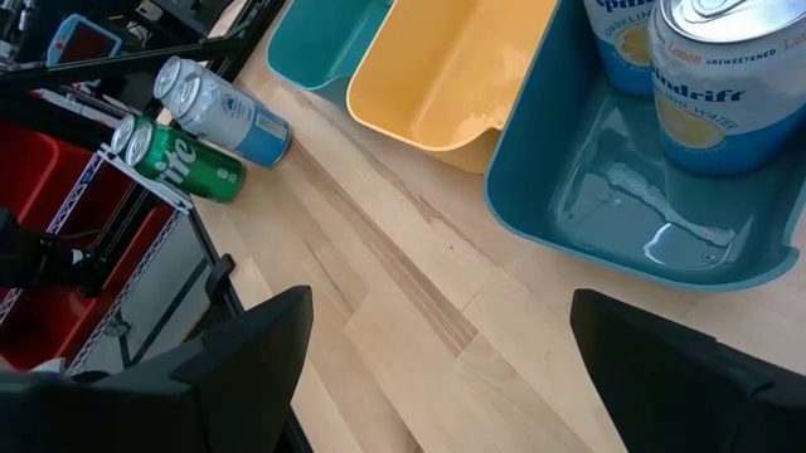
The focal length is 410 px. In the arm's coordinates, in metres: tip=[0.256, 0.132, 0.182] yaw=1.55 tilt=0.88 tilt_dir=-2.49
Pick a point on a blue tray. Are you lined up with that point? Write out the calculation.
Blue tray: at (588, 193)
Going straight down, the gripper lands at: (603, 328)
Offset right in the image: about 0.001 m
Offset up in the image: about 0.091 m
Image right, in the arm's axes = (cos(yaw), sin(yaw)) = (cos(1.55), sin(1.55)) = (0.021, 1.000)
Image up, in the arm's axes = (-sin(yaw), cos(yaw)) = (-1.000, 0.021)
Move = offset right * image right + offset up * image up = 0.001 * (0.021, 1.000) + 0.091 * (-1.000, 0.021) = (-0.091, 0.003) m
New position = tip + move = (0.256, 0.132) + (-0.091, 0.003) = (0.165, 0.135) m
Distance to move = sqrt((-0.091)^2 + 0.003^2) = 0.091 m
Lined up (within 0.02 m)? 0.091 >= 0.02, so no
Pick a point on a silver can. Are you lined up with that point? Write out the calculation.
Silver can: at (214, 111)
Going straight down, the gripper lands at: (603, 328)
Offset right in the image: about -0.322 m
Offset up in the image: about 0.224 m
Image right, in the arm's axes = (cos(yaw), sin(yaw)) = (cos(1.55), sin(1.55)) = (0.021, 1.000)
Image up, in the arm's axes = (-sin(yaw), cos(yaw)) = (-1.000, 0.021)
Move = offset right * image right + offset up * image up = -0.322 * (0.021, 1.000) + 0.224 * (-1.000, 0.021) = (-0.231, -0.317) m
New position = tip + move = (0.256, 0.132) + (-0.231, -0.317) = (0.025, -0.185) m
Distance to move = sqrt((-0.231)^2 + (-0.317)^2) = 0.392 m
Lined up (within 0.02 m)? 0.392 >= 0.02, so no
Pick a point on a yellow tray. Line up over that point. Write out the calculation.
Yellow tray: at (435, 86)
Going straight down, the gripper lands at: (603, 328)
Offset right in the image: about -0.119 m
Offset up in the image: about 0.227 m
Image right, in the arm's axes = (cos(yaw), sin(yaw)) = (cos(1.55), sin(1.55)) = (0.021, 1.000)
Image up, in the arm's axes = (-sin(yaw), cos(yaw)) = (-1.000, 0.021)
Move = offset right * image right + offset up * image up = -0.119 * (0.021, 1.000) + 0.227 * (-1.000, 0.021) = (-0.229, -0.114) m
New position = tip + move = (0.256, 0.132) + (-0.229, -0.114) = (0.027, 0.018) m
Distance to move = sqrt((-0.229)^2 + (-0.114)^2) = 0.256 m
Lined up to begin with (within 0.02 m)? 0.256 >= 0.02, so no
